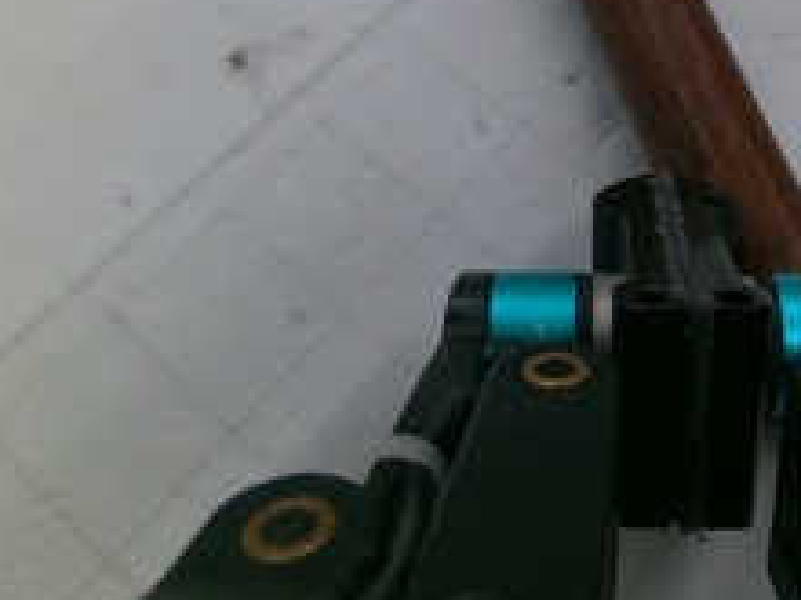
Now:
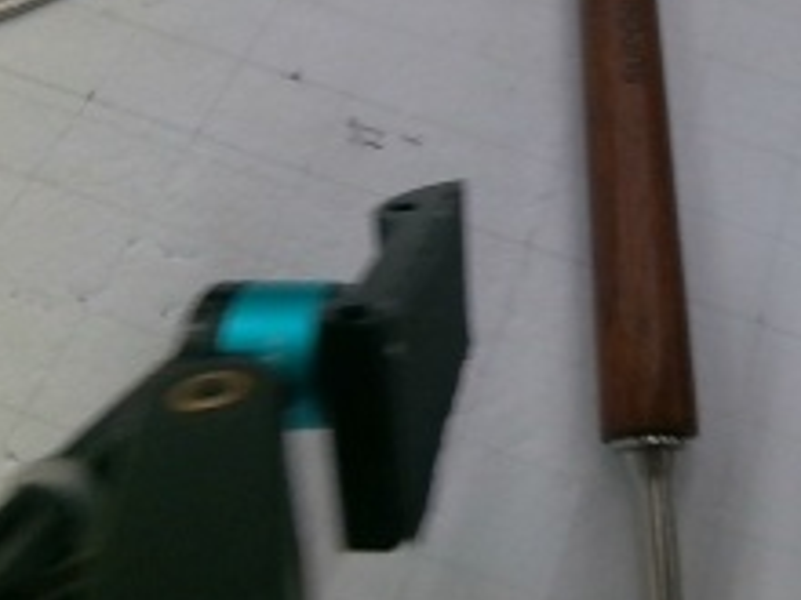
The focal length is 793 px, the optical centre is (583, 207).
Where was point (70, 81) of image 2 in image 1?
out of view
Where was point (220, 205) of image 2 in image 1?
out of view
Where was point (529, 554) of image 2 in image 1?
out of view
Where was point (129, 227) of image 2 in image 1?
out of view
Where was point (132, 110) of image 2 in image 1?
out of view
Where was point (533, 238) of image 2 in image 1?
out of view
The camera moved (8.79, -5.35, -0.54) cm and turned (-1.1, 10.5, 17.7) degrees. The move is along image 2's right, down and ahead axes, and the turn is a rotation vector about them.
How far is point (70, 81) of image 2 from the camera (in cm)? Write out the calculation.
Match in image 1: out of view, so can't triangulate
Depth ≈ 16.2 cm
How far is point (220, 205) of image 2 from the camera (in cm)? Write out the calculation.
Match in image 1: out of view, so can't triangulate
Depth ≈ 15.4 cm
